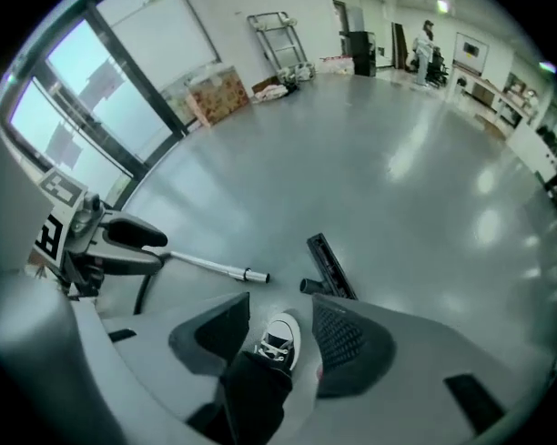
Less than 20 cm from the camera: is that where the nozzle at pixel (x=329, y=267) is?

nope

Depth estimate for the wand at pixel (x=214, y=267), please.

approximately 44.3 cm

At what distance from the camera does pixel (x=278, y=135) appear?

approximately 74.4 cm

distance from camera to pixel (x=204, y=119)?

approximately 126.5 cm

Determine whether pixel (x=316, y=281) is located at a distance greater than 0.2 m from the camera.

yep

